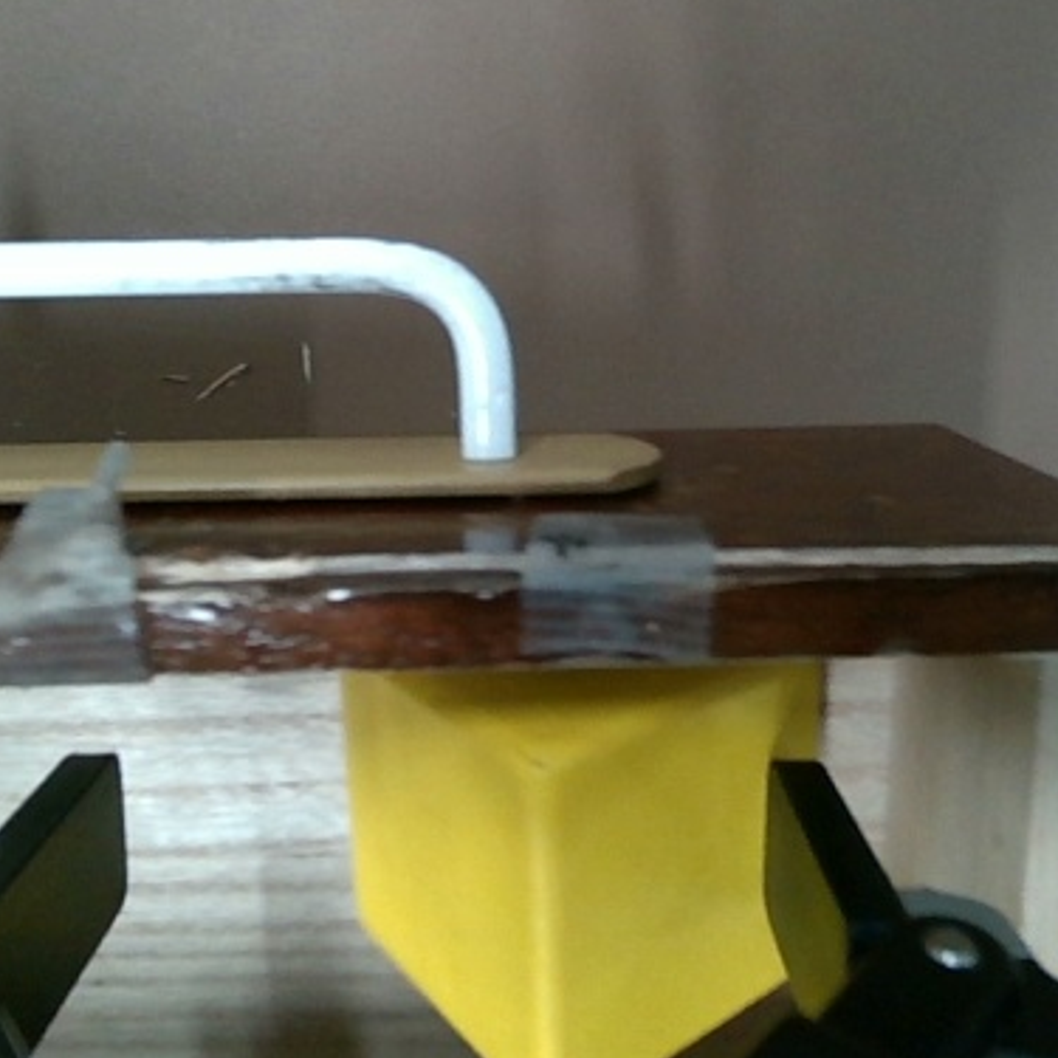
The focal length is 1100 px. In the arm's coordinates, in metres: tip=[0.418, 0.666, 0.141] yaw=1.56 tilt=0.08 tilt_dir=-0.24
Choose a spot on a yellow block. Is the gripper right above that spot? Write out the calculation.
Yellow block: pixel (560, 850)
Where the gripper would land: (454, 788)
Gap right in the picture ≈ 0.016 m
Gap up in the picture ≈ 0.003 m
Picture right, in the arm's axes = (cos(yaw), sin(yaw)) = (cos(1.56), sin(1.56)) = (0.011, 1.000)
Picture up, in the arm's axes = (-sin(yaw), cos(yaw)) = (-1.000, 0.011)
Move = gap right × picture right + gap up × picture up = 0.016 × (0.011, 1.000) + 0.003 × (-1.000, 0.011) = (-0.003, 0.016) m
New position = tip + move = (0.418, 0.666) + (-0.003, 0.016) = (0.415, 0.682) m
Length of the move = √((-0.003)² + 0.016²) = 0.016 m
Lined up (within 0.02 m)? 0.016 < 0.02, so yes
